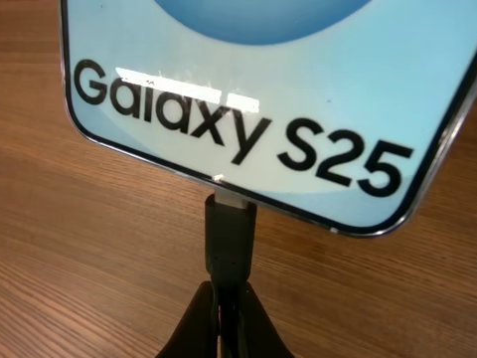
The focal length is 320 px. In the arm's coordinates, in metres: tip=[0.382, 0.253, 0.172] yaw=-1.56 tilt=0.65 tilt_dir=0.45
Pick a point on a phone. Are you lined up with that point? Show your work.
Phone: at (294, 99)
Going straight down, the gripper lands at: (293, 252)
Gap right in the image ≈ 0.025 m
Gap up in the image ≈ 0.041 m
Image right, in the arm's axes = (cos(yaw), sin(yaw)) = (cos(-1.56), sin(-1.56)) = (0.011, -1.000)
Image up, in the arm's axes = (-sin(yaw), cos(yaw)) = (1.000, 0.011)
Move = gap right × image right + gap up × image up = 0.025 × (0.011, -1.000) + 0.041 × (1.000, 0.011) = (0.041, -0.025) m
Target = tip + move = (0.382, 0.253) + (0.041, -0.025) = (0.423, 0.228) m
Length of the move = √(0.041² + (-0.025)²) = 0.048 m
Lined up (within 0.02 m)? 0.048 ≥ 0.02, so no
